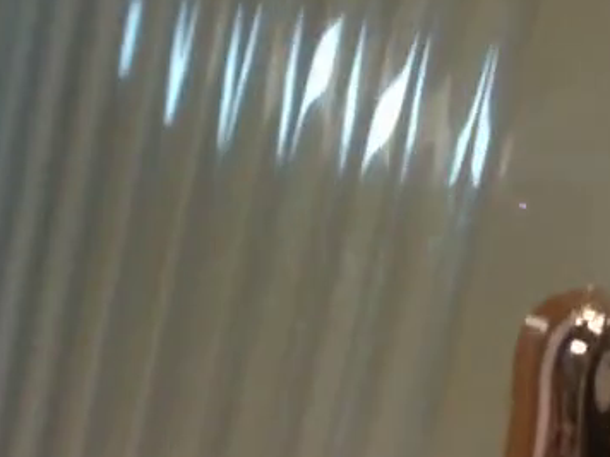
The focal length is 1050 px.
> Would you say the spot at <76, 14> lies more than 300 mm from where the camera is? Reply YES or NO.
YES
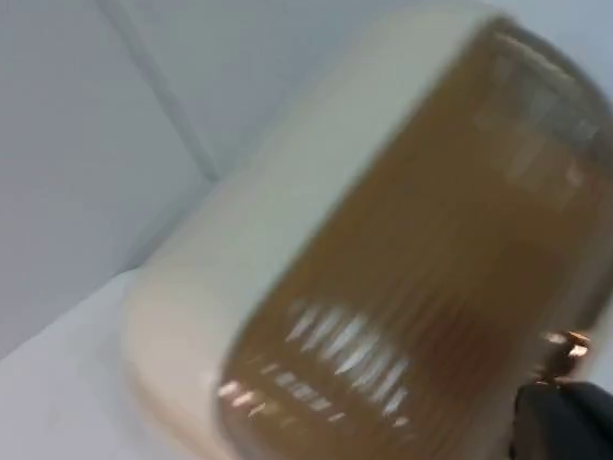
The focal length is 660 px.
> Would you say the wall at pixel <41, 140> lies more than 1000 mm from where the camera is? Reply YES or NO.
NO
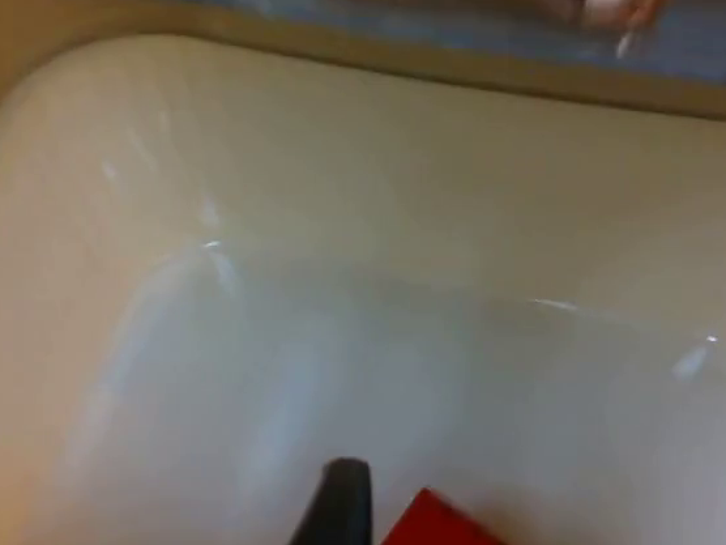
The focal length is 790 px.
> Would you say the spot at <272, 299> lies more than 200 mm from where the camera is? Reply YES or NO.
YES
